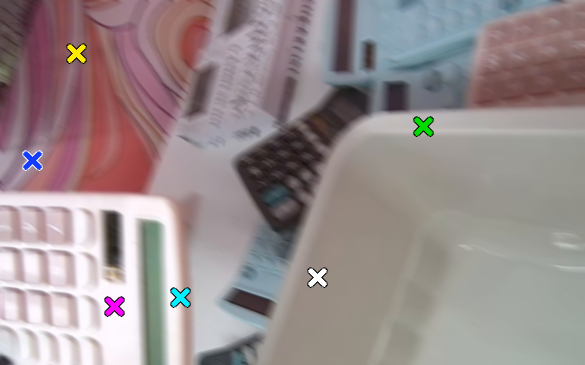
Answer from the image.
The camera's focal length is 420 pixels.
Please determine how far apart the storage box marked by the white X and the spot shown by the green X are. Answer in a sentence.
The direct distance between the storage box marked by the white X and the spot shown by the green X works out to 98 mm.
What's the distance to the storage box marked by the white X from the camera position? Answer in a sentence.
The storage box marked by the white X is at a depth of 255 mm.
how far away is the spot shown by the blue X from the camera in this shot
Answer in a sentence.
The camera depth at the spot shown by the blue X is 661 mm.
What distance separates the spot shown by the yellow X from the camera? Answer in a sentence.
The depth of the spot shown by the yellow X is 692 mm.
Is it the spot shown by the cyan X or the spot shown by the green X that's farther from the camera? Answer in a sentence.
Measured from the camera, the farther of the spot shown by the cyan X and the spot shown by the green X is the spot shown by the green X.
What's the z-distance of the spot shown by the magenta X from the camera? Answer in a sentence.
The distance from the camera to the spot shown by the magenta X comes out to 194 mm.
